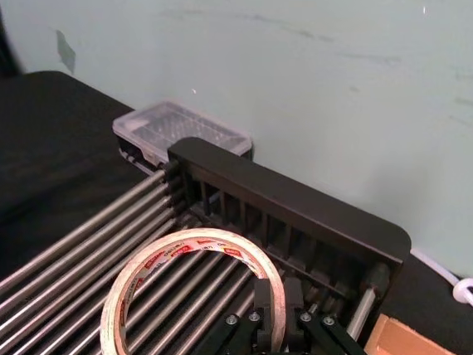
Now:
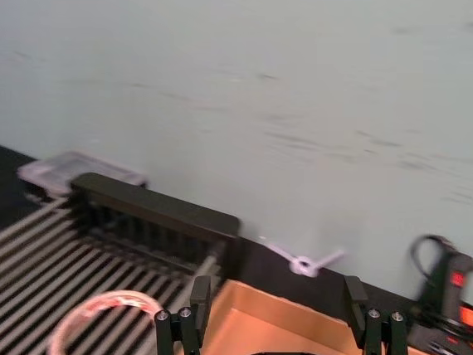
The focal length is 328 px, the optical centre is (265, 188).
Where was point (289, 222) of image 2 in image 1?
[457, 230]
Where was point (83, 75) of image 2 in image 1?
[185, 5]
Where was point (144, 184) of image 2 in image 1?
[250, 152]
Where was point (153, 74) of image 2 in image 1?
[283, 0]
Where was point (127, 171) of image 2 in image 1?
[231, 132]
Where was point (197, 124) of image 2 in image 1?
[339, 78]
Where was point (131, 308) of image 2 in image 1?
hidden
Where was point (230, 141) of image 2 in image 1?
[389, 106]
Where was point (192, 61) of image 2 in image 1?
out of view
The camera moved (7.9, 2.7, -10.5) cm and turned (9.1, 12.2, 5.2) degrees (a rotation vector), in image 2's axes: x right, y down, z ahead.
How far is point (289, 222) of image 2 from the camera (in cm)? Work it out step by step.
Same point in image 1: (457, 230)
Lens distortion: small
Without the rotation = (457, 230) rotated by (-9.1, -12.2, -5.2) degrees = (381, 264)
Shift in x = 381 - 289 = 92 px
Pixels from centre = 381 - 265 = 116 px
Depth = (focal length · move right - pixels from centre · move ahead) / shift = (328 · 7.9 - 116 · (-10.5)) / 92 = (2591.2 - (-1218)) / 92 = 3809.2 / 92 = 41.4 cm
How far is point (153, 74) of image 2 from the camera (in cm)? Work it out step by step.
Same point in image 1: (283, 0)
Lens distortion: small
Without the rotation = (283, 0) rotated by (-9.1, -12.2, -5.2) degrees = (200, 64)
Shift in x = 200 - 153 = 47 px
Pixels from centre = 200 - 265 = -65 px
Depth = (focal length · move right - pixels from centre · move ahead) / shift = (328 · 7.9 - (-65) · (-10.5)) / 47 = (2591.2 - 682.5) / 47 = 1908.7 / 47 = 40.6 cm
